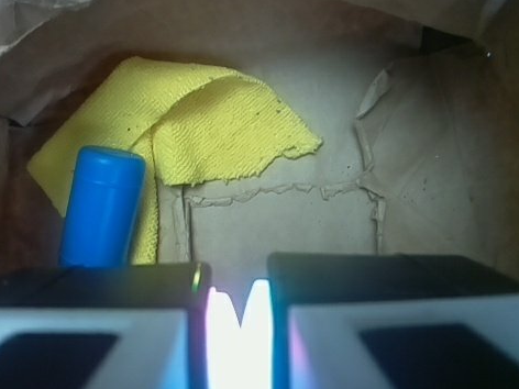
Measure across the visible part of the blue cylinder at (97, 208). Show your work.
True size ≈ 3.3 cm
Opposite edges: (68, 203), (135, 216)
Size in the image = sqrt((135 - 68)^2 + (216 - 203)^2) = 68 px
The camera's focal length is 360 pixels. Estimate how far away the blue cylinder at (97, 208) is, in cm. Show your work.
Distance from the camera = focal length * true size / size in the image = 360 * 3.3 / 68 = 17.5 cm
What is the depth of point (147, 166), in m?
0.20
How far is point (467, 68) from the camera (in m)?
0.18
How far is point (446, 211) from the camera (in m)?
0.19
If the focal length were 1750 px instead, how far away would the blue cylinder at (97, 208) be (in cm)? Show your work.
Distance from the camera = focal length * true size / size in the image = 1750 * 3.3 / 68 = 84.9 cm
